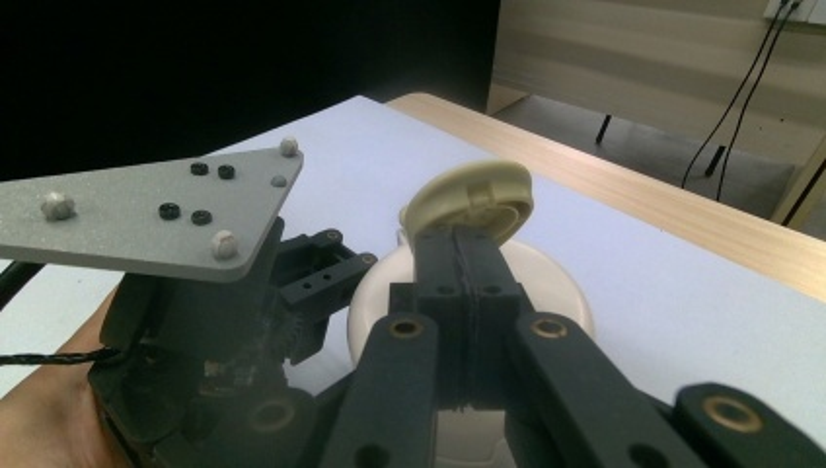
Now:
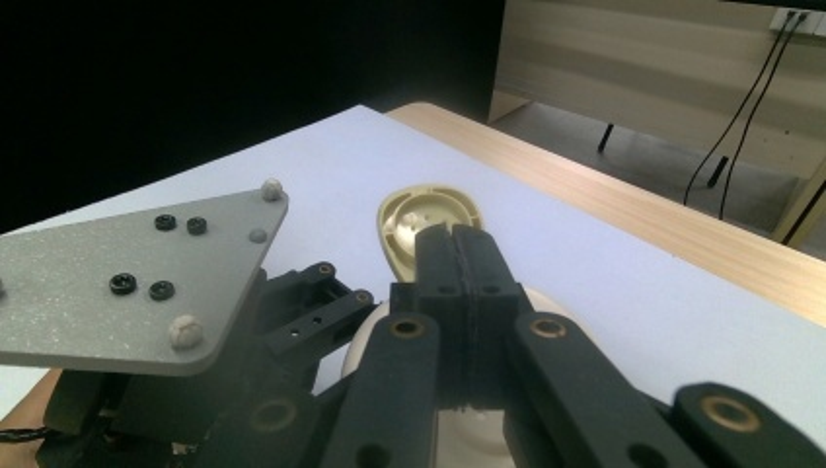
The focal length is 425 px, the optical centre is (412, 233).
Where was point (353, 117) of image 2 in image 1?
[353, 107]
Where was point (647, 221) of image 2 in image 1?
[641, 201]
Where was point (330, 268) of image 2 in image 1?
[337, 234]
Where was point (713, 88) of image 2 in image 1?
[709, 77]
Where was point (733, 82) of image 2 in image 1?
[728, 71]
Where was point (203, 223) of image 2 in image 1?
[231, 169]
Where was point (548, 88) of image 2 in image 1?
[545, 80]
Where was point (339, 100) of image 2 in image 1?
[338, 92]
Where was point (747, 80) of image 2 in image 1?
[741, 69]
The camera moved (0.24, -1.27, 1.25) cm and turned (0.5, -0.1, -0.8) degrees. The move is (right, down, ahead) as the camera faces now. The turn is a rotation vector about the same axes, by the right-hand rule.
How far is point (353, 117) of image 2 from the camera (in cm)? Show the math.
Same point in image 1: (353, 107)
Lens distortion: small
Without the rotation = (353, 107) rotated by (-0.5, 0.1, 0.8) degrees = (356, 110)
Shift in y = 110 - 117 = -7 px, too small to triangulate
Depth by eye ≈ 51.7 cm
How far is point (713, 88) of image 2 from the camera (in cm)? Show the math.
Same point in image 1: (709, 77)
Lens distortion: small
Without the rotation = (709, 77) rotated by (-0.5, 0.1, 0.8) degrees = (711, 85)
Shift in y = 85 - 88 = -3 px, too small to triangulate
Depth by eye ≈ 112.9 cm
